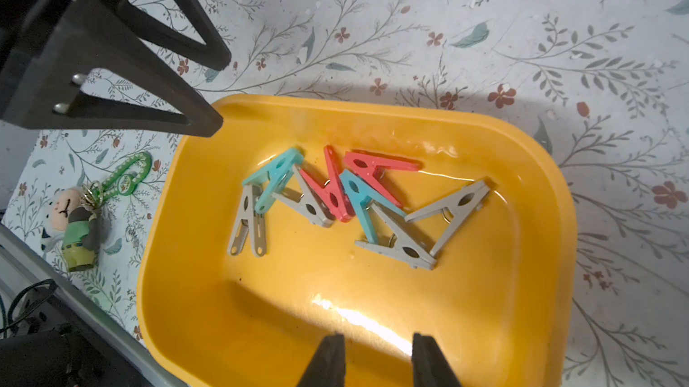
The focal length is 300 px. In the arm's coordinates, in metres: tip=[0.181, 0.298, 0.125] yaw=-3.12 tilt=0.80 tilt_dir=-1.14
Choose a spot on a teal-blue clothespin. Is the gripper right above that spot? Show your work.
Teal-blue clothespin: pixel (276, 173)
Where the gripper would land: (443, 311)
Error right in the picture ≈ -0.125 m
Error up in the picture ≈ 0.094 m
Picture right, in the arm's axes = (cos(yaw), sin(yaw)) = (cos(-3.12), sin(-3.12)) = (-1.000, -0.022)
Picture up, in the arm's axes = (-sin(yaw), cos(yaw)) = (0.022, -1.000)
Move = error right × picture right + error up × picture up = -0.125 × (-1.000, -0.022) + 0.094 × (0.022, -1.000) = (0.127, -0.091) m
Goal = tip + move = (0.181, 0.298) + (0.127, -0.091) = (0.308, 0.207) m
Length of the move = √(0.127² + (-0.091)²) = 0.156 m
Lined up (within 0.02 m)? 0.156 ≥ 0.02, so no
